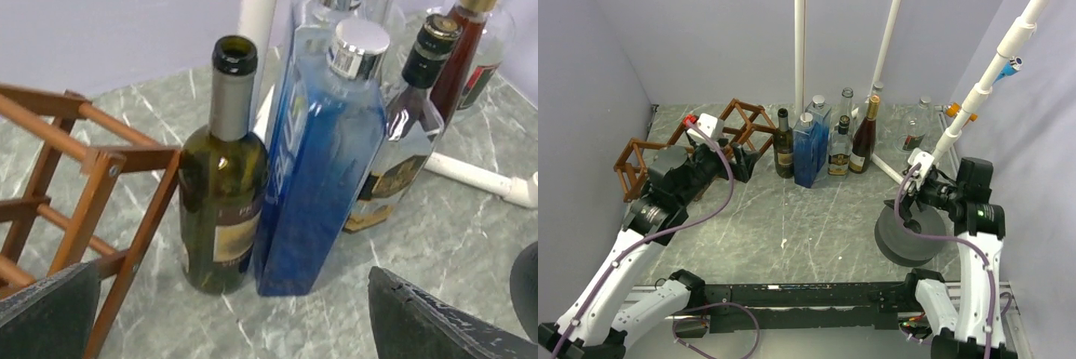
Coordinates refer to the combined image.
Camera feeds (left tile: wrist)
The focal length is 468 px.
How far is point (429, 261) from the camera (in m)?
0.561
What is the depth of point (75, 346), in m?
0.132
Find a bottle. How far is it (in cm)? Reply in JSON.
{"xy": [232, 276], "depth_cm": 47.1}
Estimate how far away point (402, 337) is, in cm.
11.6
